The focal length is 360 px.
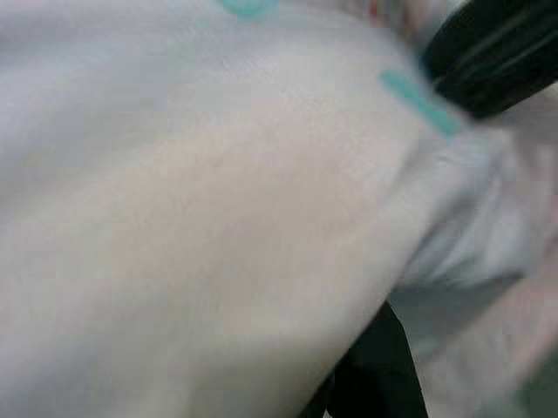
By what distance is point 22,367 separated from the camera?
0.244 feet

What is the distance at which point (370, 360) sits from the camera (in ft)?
0.20

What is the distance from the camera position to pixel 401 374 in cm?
6.1
